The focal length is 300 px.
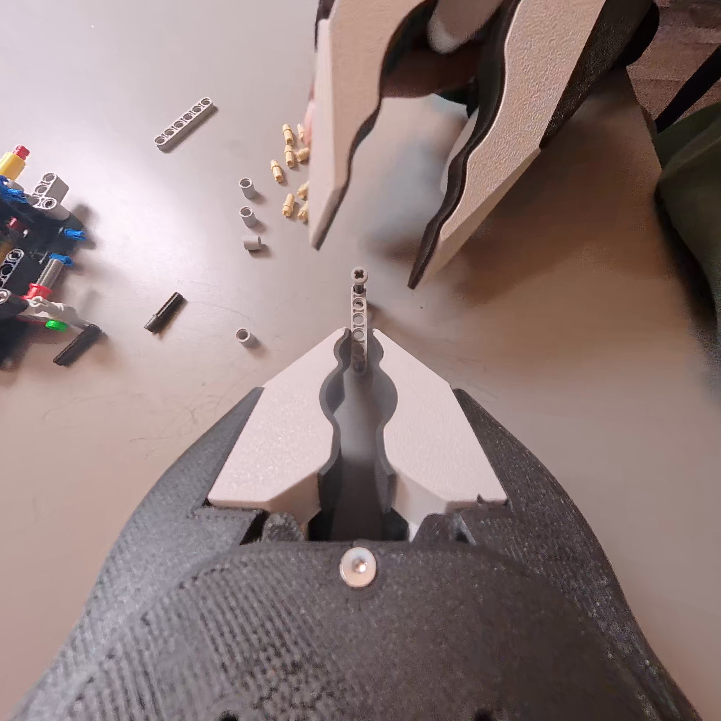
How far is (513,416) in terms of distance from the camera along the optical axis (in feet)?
0.485

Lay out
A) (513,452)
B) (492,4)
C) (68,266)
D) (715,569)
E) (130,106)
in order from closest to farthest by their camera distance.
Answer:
(513,452), (492,4), (715,569), (68,266), (130,106)

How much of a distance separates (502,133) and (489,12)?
2.05 inches

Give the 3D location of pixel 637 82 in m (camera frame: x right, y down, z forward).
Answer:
(1.244, -1.251, 1.361)

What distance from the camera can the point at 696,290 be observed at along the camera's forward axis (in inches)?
6.68

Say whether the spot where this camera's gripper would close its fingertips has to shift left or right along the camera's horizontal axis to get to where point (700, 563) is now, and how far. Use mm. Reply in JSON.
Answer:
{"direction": "right", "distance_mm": 148}

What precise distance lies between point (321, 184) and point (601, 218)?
0.177 metres

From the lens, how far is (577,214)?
183 mm

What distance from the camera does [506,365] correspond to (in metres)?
0.155

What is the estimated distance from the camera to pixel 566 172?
0.628 feet

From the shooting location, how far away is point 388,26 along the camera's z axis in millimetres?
90

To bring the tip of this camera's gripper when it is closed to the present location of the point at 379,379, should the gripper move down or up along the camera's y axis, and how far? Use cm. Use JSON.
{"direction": "down", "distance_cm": 2.1}

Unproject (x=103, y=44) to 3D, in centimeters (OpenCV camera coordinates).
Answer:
(-17.9, -22.1, 21.1)

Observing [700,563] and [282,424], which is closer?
[282,424]

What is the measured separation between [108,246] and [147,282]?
0.033 m

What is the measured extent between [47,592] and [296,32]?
0.356 m

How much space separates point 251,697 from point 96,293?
191mm

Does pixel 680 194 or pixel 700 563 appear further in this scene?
pixel 680 194

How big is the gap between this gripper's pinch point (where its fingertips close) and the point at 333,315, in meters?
0.018

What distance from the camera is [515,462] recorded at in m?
0.073

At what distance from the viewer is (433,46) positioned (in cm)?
12.7

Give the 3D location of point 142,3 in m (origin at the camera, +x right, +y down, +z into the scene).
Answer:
(-0.162, -0.265, 0.225)

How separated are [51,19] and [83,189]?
0.527 feet

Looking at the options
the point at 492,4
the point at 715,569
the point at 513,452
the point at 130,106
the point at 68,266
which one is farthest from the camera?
the point at 130,106

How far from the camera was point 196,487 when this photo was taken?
6.6cm

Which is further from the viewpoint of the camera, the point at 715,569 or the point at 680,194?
the point at 680,194

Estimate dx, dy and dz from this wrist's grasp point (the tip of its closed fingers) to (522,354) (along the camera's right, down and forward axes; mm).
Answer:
(84, 11, 4)
